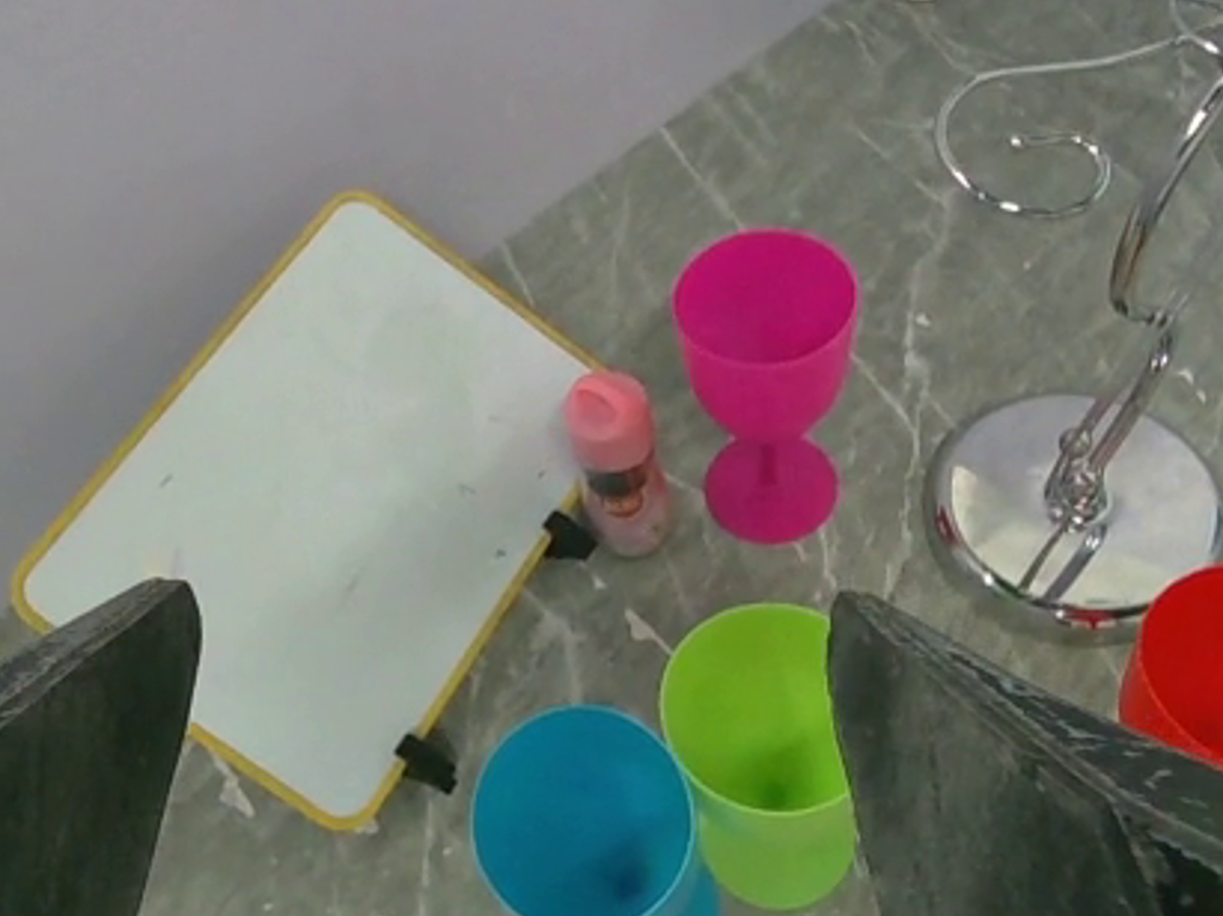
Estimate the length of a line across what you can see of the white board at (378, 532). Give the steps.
Real size ≈ 20.8 cm
Edges: (174, 389), (498, 616)
Size in pixels = √((498 − 174)² + (616 − 389)²) = 396 px
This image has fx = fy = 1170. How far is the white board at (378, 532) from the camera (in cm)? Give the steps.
Distance = focal length × real size ÷ size in pixels = 1170 × 20.8 ÷ 396 = 61.5 cm
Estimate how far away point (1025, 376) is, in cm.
67.3
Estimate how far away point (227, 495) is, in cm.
59.9
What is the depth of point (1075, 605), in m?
0.575
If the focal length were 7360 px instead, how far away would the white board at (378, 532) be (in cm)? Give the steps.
Distance = focal length × real size ÷ size in pixels = 7360 × 20.8 ÷ 396 = 386.6 cm
